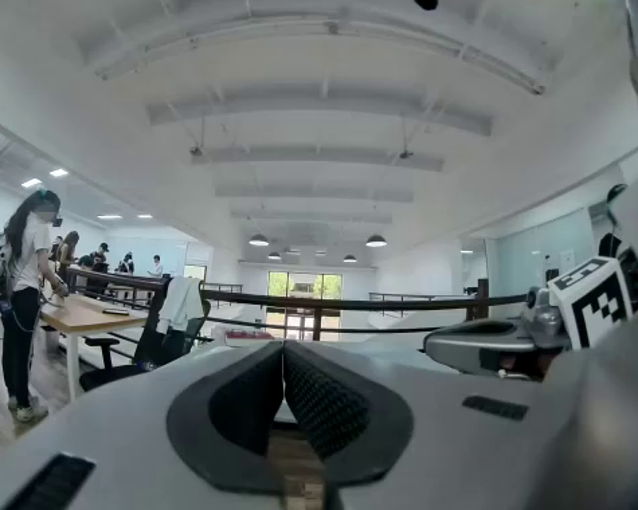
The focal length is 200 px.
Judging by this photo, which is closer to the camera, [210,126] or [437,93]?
[437,93]

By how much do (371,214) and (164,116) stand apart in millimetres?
5854

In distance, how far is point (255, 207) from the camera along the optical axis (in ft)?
19.374

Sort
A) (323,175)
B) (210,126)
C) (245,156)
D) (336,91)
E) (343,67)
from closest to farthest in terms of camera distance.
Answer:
(343,67), (336,91), (210,126), (245,156), (323,175)

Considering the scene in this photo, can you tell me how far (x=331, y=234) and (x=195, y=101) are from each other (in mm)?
5824

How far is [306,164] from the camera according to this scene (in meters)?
4.312

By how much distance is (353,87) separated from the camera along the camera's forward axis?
2.385 metres

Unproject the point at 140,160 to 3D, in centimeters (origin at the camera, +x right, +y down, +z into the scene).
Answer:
(-289.7, -158.7, 234.8)

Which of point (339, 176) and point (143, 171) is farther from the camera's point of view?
point (339, 176)

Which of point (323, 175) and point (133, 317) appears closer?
point (133, 317)

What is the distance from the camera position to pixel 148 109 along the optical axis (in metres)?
2.088

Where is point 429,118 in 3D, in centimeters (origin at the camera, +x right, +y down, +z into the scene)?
(185.8, -215.4, 277.4)

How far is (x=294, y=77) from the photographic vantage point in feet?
7.089

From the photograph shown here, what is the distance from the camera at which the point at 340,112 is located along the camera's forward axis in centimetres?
265.6

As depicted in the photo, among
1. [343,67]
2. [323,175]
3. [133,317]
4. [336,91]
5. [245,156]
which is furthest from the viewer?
[323,175]

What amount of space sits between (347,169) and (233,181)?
2952 millimetres

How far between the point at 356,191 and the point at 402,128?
7.820ft

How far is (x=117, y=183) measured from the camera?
1.991 m

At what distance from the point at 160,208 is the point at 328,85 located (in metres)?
3.624

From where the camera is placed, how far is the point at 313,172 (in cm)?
466.3

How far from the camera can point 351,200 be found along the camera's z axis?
5.726 meters

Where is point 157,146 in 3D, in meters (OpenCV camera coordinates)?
(-2.853, -1.987, 2.662)

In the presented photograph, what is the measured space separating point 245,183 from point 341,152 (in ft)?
8.672
